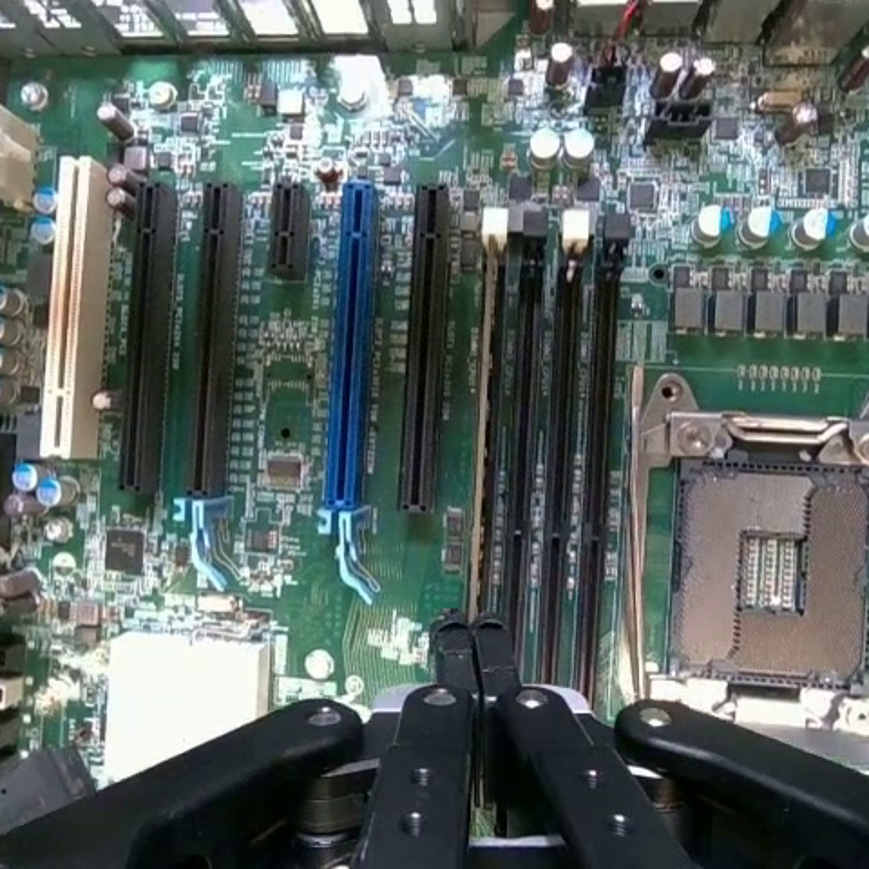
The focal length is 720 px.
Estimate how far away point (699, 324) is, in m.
0.186
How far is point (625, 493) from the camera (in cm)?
19.3
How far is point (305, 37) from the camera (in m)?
0.202
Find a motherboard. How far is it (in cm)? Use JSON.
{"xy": [553, 326], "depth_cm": 19.7}
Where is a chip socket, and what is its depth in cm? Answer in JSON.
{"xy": [770, 583], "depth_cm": 18.8}
